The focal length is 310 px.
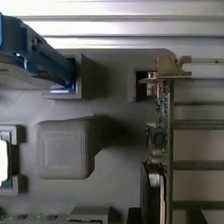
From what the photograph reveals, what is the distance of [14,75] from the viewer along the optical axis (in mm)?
210

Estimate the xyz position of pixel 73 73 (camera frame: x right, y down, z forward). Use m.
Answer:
(-0.030, -0.031, 0.259)

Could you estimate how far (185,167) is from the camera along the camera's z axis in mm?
293

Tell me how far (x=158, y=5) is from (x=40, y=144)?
7.77 inches

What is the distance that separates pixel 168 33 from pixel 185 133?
0.316ft

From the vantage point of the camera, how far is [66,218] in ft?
0.946

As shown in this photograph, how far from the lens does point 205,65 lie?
29.1 centimetres

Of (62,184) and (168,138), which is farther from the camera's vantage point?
(62,184)

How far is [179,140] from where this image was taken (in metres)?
0.294

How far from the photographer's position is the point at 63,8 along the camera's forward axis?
304 mm

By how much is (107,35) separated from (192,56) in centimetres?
8.2

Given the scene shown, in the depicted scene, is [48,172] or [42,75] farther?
[42,75]

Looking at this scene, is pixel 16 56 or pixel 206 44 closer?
pixel 16 56

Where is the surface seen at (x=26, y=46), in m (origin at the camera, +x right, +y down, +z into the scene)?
(-0.041, -0.031, 0.155)

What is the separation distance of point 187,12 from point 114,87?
0.097 m

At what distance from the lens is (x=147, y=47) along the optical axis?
0.296m

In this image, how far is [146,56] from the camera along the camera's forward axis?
291 millimetres
